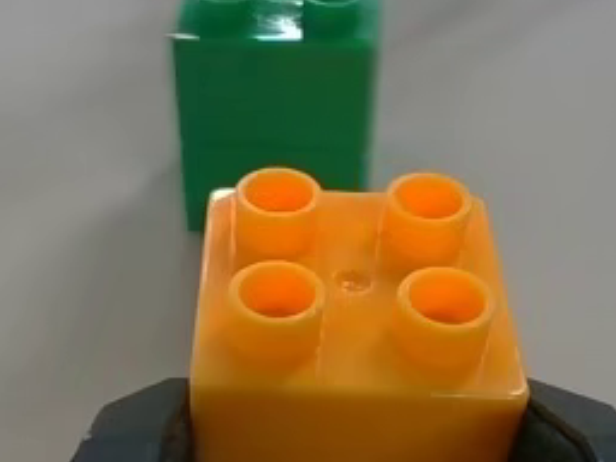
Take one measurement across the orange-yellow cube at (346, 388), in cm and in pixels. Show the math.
Real span ≈ 3.1 cm
Opposite edges: (190, 385), (527, 392)
Span in the image = √((527 - 190)² + (392 - 385)²) = 337 px
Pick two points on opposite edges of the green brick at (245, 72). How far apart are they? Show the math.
Real span ≈ 3.1 cm
Opposite edges: (174, 72), (374, 72)
Span in the image = 374 - 174 = 200 px
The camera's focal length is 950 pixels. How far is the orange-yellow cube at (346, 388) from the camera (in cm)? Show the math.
Distance from the camera = focal length · real span / span in the image = 950 · 3.1 / 337 = 8.7 cm
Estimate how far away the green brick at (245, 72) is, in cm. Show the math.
Distance from the camera = focal length · real span / span in the image = 950 · 3.1 / 200 = 14.7 cm
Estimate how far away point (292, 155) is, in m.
0.16
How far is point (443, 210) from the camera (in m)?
0.10
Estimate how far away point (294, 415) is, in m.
0.09
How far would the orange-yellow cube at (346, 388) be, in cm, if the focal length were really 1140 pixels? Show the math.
Distance from the camera = focal length · real span / span in the image = 1140 · 3.1 / 337 = 10.5 cm
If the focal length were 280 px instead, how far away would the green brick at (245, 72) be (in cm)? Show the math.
Distance from the camera = focal length · real span / span in the image = 280 · 3.1 / 200 = 4.3 cm
